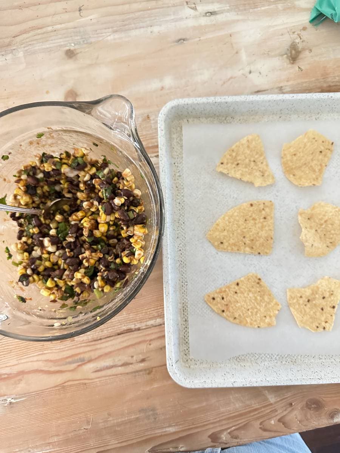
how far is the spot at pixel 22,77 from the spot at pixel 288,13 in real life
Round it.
Roughly 27 cm.
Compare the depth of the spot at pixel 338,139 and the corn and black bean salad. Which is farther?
I think the spot at pixel 338,139.
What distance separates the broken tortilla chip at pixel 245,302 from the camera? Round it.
Estimated at 45 cm.
